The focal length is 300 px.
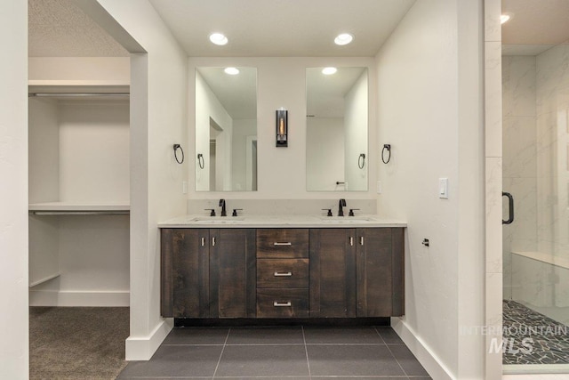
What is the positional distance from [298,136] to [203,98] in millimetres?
1032

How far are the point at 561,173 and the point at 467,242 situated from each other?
175 centimetres

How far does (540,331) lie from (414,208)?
1341mm

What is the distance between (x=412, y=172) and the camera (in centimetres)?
219

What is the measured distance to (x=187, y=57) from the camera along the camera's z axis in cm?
296

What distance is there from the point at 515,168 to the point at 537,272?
36.8 inches

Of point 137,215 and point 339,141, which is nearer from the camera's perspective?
point 137,215

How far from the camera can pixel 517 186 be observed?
277 centimetres

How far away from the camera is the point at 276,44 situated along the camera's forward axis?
2.75 m

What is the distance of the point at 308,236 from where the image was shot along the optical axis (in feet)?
7.70

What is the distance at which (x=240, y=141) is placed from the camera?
3.01 metres

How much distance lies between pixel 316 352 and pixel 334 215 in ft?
4.15

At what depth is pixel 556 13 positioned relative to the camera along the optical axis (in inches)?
82.7

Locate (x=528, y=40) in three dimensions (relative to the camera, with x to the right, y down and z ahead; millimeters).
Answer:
(1998, -1223, 2471)

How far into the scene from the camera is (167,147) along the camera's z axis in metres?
2.46

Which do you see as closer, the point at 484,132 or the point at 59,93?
the point at 484,132

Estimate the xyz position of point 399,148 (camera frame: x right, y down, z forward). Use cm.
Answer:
(92, -34, 242)

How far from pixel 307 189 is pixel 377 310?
126 cm

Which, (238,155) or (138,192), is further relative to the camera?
(238,155)

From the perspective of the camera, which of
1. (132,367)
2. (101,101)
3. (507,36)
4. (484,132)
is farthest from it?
(101,101)

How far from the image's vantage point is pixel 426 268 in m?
1.98

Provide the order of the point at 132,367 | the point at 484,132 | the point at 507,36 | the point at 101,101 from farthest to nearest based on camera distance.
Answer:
the point at 101,101 > the point at 507,36 > the point at 132,367 > the point at 484,132

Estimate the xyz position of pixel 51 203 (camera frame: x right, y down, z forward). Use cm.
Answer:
(-216, 12, 280)
